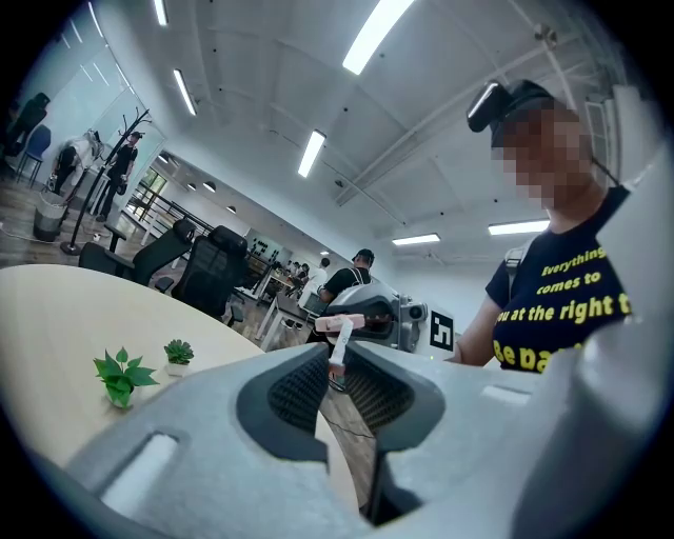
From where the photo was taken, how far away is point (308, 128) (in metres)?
2.55

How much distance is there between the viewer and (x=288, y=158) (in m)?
3.54

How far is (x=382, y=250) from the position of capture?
492.9 centimetres

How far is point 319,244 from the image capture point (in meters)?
4.48

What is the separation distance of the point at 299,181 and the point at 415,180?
286.6 cm

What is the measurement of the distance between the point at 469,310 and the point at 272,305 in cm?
366.0

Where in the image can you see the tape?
[339, 343]

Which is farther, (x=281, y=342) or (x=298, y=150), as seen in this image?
(x=298, y=150)

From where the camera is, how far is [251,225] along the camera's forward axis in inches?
170.73

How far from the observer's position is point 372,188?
3191 mm

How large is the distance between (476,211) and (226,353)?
3.58 meters

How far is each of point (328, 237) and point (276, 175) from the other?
2.15 m

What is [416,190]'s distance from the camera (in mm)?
2649

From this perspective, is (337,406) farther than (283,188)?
No

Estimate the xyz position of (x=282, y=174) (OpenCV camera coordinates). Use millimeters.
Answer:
(-1391, -2387, 3716)

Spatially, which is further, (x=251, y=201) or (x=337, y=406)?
(x=251, y=201)

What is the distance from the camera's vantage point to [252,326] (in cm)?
233.0

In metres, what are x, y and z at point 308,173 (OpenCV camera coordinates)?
(-0.520, -1.717, 2.695)

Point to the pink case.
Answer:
(343, 322)
